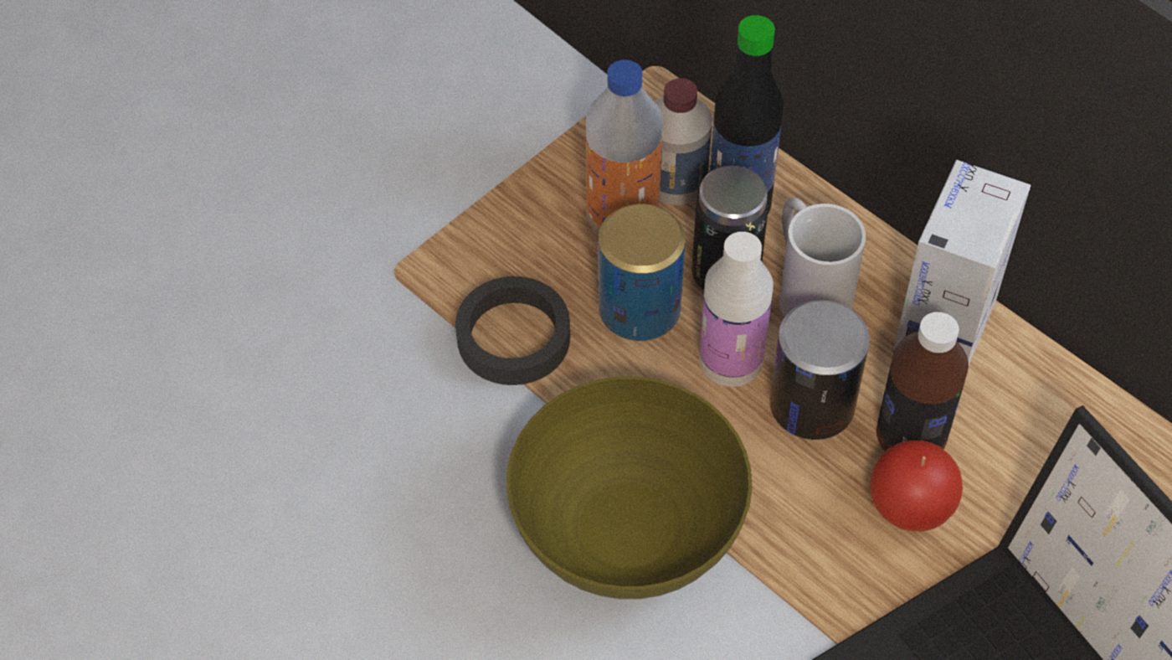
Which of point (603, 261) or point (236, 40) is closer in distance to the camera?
point (603, 261)

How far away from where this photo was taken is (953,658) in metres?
1.455

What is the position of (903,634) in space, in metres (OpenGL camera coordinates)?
(0.252, -0.241, -1.467)

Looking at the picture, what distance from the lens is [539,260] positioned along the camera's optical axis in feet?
5.564

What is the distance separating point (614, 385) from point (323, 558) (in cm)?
27.9

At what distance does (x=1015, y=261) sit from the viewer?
2.102 meters

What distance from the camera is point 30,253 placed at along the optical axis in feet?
5.601

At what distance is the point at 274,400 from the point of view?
161.4 centimetres

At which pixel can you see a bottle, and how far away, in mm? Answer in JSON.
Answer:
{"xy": [749, 106], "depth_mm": 1590}

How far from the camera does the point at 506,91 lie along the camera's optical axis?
1.817 meters

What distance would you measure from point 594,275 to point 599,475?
0.704 ft

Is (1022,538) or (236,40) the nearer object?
(1022,538)

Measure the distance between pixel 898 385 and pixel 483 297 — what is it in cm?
38.1

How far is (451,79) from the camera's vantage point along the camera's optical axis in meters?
1.827

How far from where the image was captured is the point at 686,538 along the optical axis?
1.524 meters

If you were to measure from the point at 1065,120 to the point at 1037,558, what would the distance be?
0.593 m

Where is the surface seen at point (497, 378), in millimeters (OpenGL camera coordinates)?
(-77, -43, -1614)

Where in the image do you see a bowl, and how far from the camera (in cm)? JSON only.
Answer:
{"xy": [629, 487], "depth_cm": 155.5}
